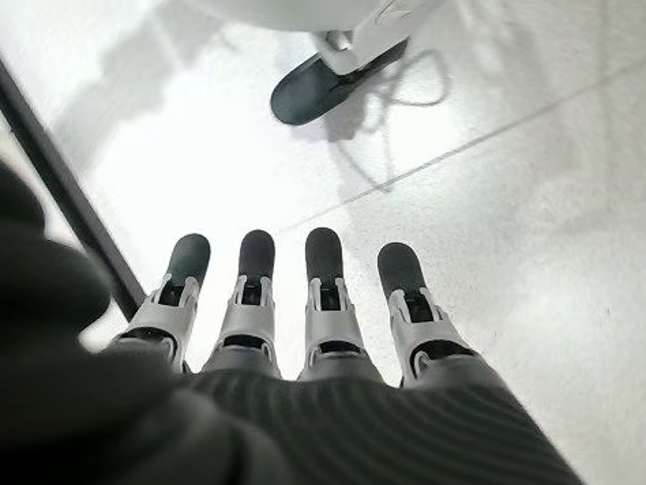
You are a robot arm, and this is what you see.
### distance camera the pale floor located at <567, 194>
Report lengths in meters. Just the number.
0.526

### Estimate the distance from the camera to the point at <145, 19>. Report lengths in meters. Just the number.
0.521

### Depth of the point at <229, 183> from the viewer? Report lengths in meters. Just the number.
0.571

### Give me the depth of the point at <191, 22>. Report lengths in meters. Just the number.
0.516

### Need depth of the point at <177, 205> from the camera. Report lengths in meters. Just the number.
0.588

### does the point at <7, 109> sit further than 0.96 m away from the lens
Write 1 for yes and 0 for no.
0

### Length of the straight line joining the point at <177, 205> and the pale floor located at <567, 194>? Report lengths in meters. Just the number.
0.504

